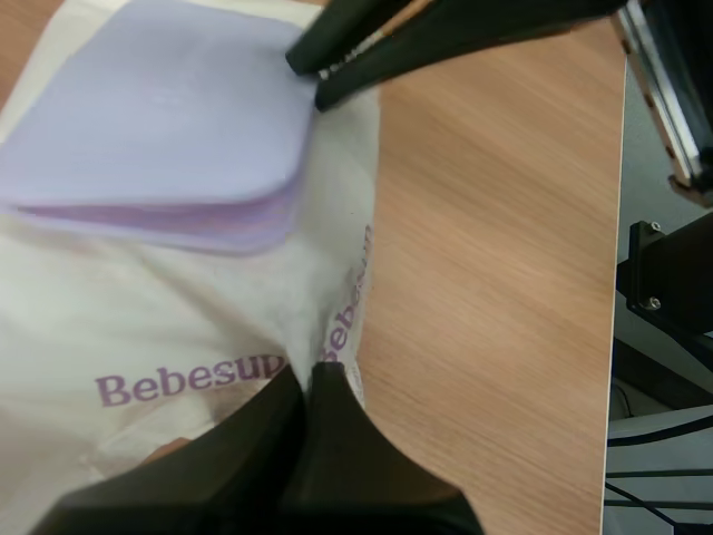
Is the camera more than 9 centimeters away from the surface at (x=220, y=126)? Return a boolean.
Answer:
true
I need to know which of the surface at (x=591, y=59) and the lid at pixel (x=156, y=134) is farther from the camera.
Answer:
It would be the surface at (x=591, y=59).
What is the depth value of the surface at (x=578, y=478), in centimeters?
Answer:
20.9 centimeters or so.
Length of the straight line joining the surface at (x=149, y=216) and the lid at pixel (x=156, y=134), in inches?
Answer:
It comes to 0.9 inches.
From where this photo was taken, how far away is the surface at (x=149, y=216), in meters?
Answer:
Roughly 0.118 meters.
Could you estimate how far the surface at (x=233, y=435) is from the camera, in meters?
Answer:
Looks like 0.078 meters.
